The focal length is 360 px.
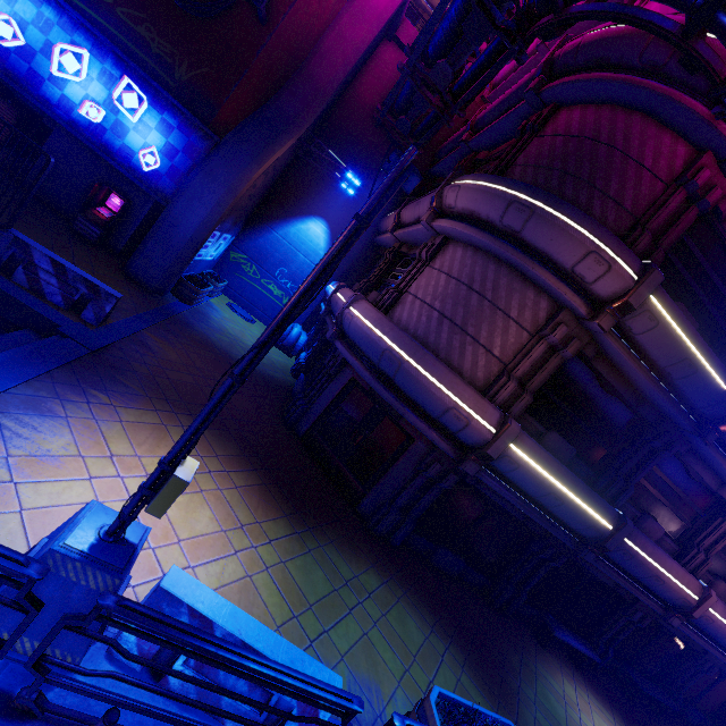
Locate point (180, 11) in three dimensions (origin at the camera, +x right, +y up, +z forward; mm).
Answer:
(-6121, 11803, 12203)

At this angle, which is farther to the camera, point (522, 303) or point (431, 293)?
point (431, 293)

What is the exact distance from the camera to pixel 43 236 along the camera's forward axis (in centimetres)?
1077

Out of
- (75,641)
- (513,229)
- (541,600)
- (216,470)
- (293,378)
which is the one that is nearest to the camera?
(75,641)

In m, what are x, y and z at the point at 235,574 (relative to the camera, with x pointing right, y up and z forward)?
(-2.01, -3.33, 5.71)

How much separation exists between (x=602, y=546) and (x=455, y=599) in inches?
175

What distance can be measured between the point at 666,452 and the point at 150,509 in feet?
43.2

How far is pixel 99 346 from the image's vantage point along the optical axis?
802 cm

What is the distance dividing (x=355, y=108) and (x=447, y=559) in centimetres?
2093

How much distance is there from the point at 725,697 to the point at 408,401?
69.1 ft

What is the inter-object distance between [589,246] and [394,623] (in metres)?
9.05

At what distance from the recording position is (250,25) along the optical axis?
41.3 feet

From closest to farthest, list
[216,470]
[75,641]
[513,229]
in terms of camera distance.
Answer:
1. [75,641]
2. [216,470]
3. [513,229]

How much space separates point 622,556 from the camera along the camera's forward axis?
10.7 metres

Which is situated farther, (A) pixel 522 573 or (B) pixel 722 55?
(A) pixel 522 573

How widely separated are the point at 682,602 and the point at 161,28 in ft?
83.7

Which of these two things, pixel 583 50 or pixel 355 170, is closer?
pixel 583 50

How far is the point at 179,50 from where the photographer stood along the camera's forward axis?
491 inches

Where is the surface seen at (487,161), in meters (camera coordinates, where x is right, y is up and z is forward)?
(4.87, 7.90, 14.23)

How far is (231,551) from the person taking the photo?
603 cm

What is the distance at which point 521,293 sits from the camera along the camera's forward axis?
30.5 feet

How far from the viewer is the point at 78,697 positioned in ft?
10.3

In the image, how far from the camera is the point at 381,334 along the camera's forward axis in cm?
956
